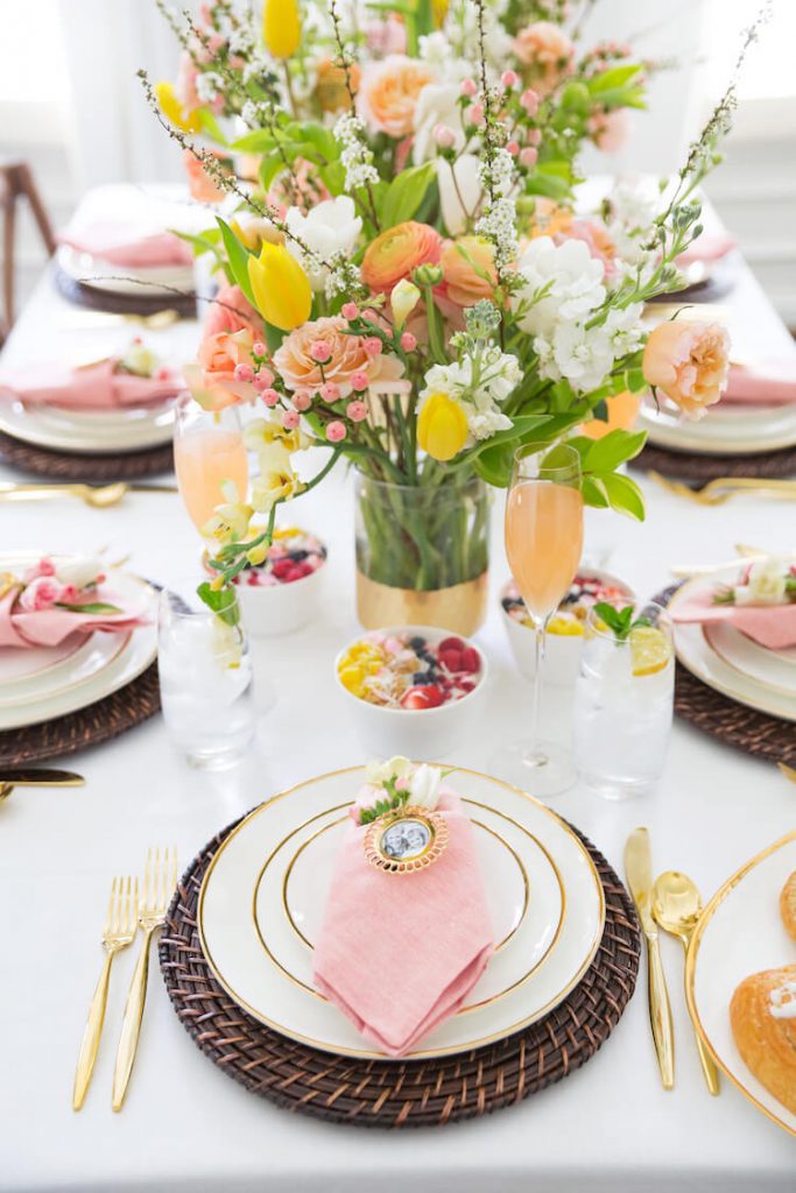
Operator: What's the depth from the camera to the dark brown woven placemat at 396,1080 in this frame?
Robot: 103.2 cm
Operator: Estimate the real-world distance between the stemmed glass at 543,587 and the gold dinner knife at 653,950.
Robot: 26.8 cm
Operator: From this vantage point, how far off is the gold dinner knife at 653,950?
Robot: 112.3 cm
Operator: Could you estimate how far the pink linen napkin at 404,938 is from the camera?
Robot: 107.7 cm
